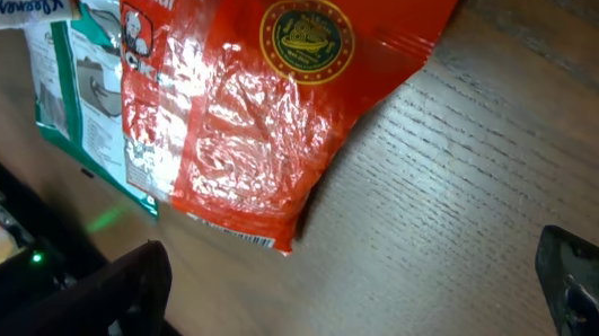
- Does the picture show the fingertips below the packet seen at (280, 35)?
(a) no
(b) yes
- b
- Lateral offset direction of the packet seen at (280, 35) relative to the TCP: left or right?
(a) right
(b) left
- b
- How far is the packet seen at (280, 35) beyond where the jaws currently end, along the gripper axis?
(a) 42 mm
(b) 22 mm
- a
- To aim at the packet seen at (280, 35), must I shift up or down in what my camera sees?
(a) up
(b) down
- a
